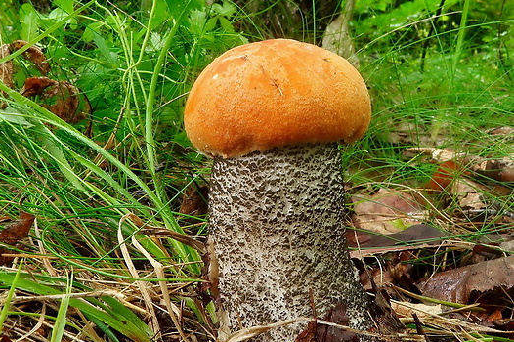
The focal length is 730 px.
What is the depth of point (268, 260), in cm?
29.2
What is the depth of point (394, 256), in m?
0.368
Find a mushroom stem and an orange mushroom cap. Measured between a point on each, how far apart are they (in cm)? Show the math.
Mushroom stem: at (281, 243), depth ≈ 28.9 cm
Orange mushroom cap: at (276, 100), depth ≈ 27.0 cm
Difference in the image plane ≈ 5.6 cm
Depth difference = 28.9 - 27.0 = 1.9 cm
Total distance = sqrt(difference in the image plane^2 + depth difference^2) = sqrt(5.6^2 + 1.9^2) = 5.9 cm
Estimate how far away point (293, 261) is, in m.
0.290
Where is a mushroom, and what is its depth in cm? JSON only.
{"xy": [278, 186], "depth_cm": 28.5}
